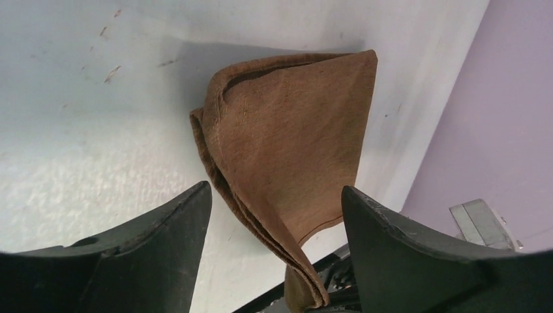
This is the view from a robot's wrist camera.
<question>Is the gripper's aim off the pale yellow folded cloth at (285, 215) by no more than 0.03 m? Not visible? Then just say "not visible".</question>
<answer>not visible</answer>
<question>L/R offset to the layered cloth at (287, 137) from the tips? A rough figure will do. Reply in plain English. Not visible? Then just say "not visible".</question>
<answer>It's 0.01 m to the right.</answer>
